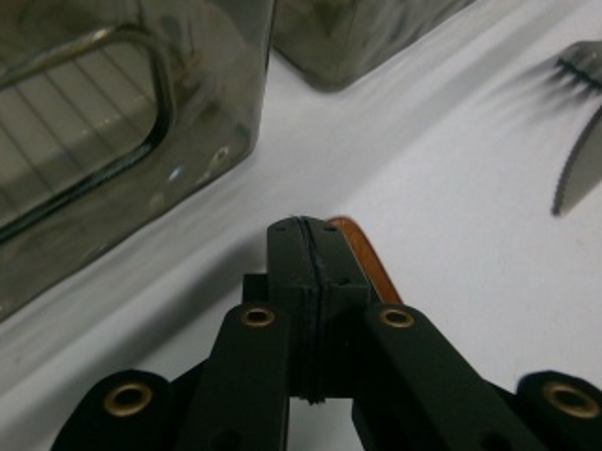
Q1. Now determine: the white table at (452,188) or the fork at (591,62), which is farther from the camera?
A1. fork

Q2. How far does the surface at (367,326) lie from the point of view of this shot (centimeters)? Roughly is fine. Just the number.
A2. 7

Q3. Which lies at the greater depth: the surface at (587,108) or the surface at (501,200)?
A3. surface at (587,108)

